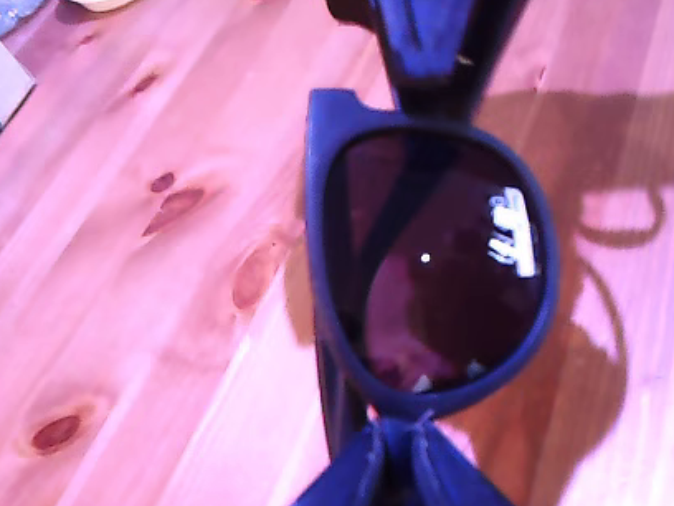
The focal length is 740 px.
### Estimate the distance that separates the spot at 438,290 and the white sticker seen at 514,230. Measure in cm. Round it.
2 centimetres

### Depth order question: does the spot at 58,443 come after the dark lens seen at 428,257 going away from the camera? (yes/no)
yes

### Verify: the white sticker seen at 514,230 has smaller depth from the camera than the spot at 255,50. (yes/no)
yes

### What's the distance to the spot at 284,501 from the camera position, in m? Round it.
0.27 metres

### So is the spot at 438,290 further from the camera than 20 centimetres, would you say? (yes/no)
no

